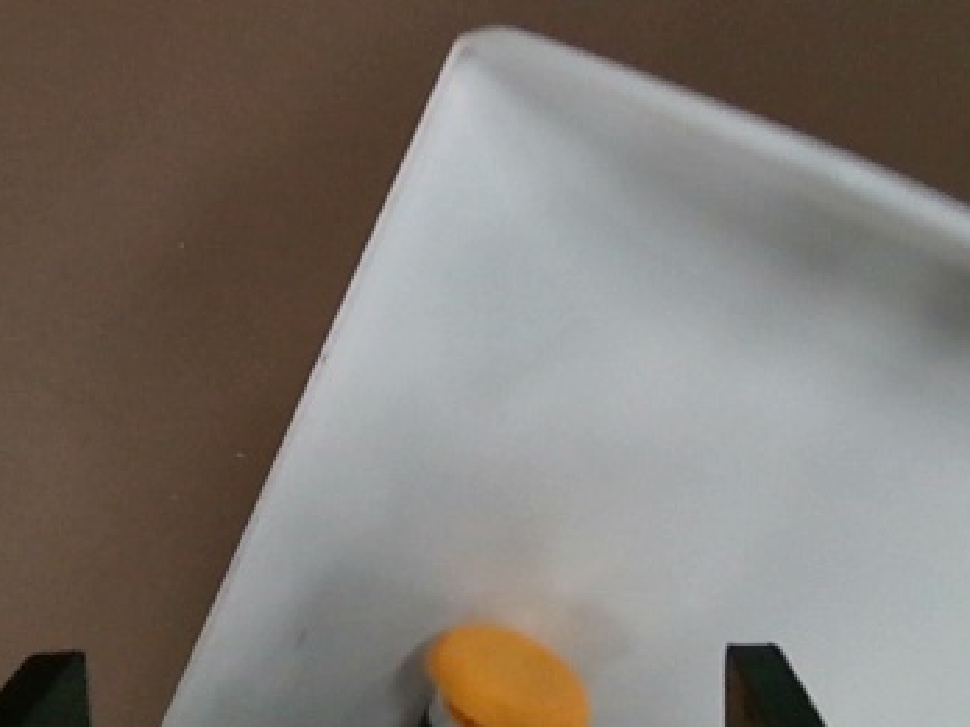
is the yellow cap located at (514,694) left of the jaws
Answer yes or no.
No.
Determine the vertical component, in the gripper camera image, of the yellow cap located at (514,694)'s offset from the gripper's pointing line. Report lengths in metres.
0.058 meters down.
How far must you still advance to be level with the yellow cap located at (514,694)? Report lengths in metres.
0.099 meters.
